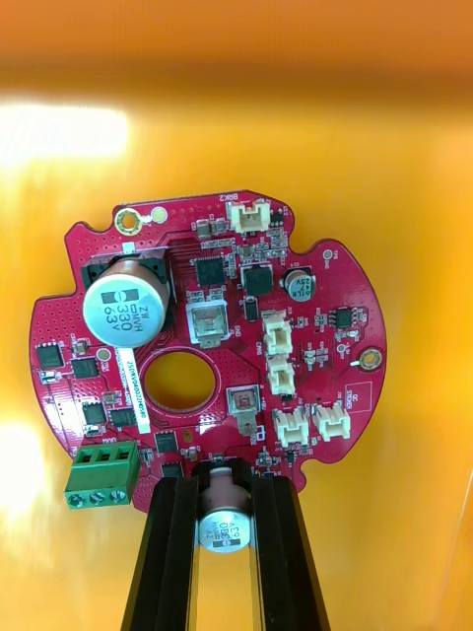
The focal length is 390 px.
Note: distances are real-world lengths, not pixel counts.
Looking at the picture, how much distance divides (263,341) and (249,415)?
0.022m

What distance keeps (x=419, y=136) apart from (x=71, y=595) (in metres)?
0.180

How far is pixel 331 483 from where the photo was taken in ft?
0.439

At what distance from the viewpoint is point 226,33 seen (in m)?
0.086

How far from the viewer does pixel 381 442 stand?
131 millimetres

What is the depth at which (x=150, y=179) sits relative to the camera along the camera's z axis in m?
0.093

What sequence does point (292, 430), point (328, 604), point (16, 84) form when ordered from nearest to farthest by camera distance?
point (16, 84), point (292, 430), point (328, 604)

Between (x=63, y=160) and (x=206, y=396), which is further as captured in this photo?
(x=206, y=396)

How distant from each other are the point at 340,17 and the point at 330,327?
7.3 centimetres

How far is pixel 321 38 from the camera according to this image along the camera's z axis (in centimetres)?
8.9

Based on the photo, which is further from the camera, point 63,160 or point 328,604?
point 328,604

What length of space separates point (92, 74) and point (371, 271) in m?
0.086

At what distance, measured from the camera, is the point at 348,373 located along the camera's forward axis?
104mm

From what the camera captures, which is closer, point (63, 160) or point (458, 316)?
point (63, 160)

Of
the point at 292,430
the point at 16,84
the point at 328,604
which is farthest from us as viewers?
the point at 328,604

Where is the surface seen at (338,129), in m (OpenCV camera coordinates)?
(0.028, -0.044, 0.097)

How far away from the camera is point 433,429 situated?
0.133m

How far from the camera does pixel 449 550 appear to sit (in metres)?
0.155

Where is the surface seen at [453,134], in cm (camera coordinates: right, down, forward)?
(6.0, -4.5, 10.2)

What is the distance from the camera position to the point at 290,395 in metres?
0.104

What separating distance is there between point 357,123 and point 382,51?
1.7cm

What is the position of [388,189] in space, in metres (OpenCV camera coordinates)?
(0.043, -0.031, 0.104)

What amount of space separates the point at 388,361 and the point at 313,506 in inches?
2.32
